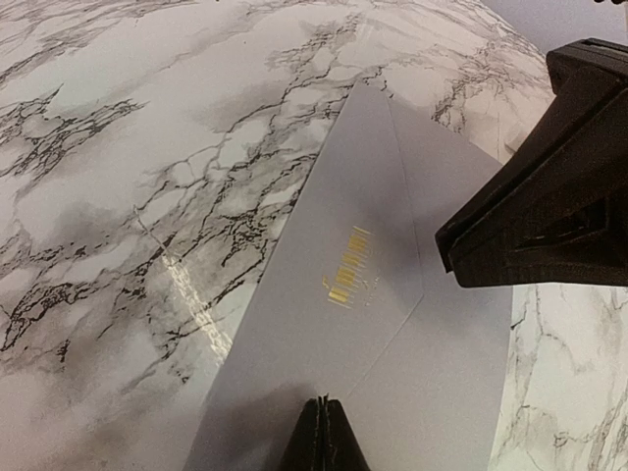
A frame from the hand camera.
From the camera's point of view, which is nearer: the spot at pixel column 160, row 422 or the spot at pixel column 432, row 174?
The spot at pixel column 160, row 422.
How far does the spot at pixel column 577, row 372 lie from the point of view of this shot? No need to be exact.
About 13 cm.
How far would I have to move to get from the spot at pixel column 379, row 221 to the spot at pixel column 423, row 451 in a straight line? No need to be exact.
About 9 cm.
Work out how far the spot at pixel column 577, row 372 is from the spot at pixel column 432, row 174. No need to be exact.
About 14 cm.
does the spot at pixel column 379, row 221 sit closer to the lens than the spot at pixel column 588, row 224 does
No.
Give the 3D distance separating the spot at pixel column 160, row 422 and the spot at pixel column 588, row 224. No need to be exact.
About 16 cm.
